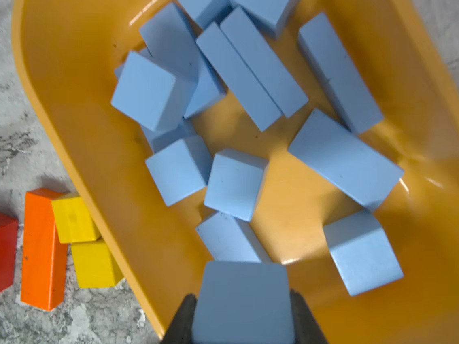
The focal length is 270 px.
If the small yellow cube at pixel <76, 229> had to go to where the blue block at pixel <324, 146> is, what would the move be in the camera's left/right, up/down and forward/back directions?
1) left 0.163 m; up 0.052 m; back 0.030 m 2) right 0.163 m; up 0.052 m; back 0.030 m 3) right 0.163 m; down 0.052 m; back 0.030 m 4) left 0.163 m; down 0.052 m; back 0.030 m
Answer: 2) right 0.163 m; up 0.052 m; back 0.030 m
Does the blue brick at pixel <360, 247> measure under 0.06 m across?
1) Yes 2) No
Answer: 1) Yes
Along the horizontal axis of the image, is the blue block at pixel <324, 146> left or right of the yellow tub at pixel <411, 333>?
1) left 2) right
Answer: 1) left
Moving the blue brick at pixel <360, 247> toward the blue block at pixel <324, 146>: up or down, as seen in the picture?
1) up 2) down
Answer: 1) up
